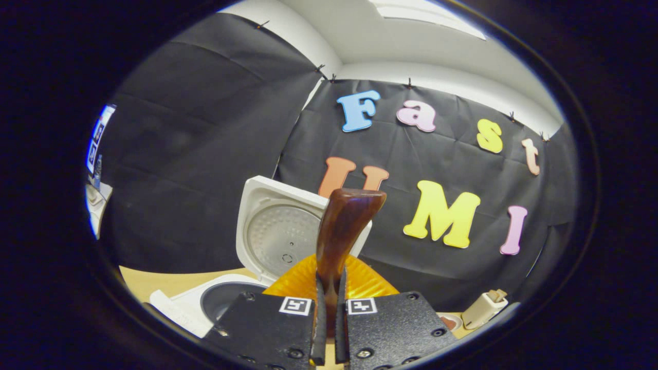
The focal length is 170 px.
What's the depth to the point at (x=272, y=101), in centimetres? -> 83.8 cm
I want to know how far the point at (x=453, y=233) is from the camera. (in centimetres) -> 57.7 cm
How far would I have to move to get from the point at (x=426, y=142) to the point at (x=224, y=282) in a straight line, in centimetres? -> 101.7 cm
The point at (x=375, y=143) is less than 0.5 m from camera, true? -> no
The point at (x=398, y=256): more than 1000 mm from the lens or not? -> no
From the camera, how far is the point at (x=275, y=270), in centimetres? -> 29.5 cm
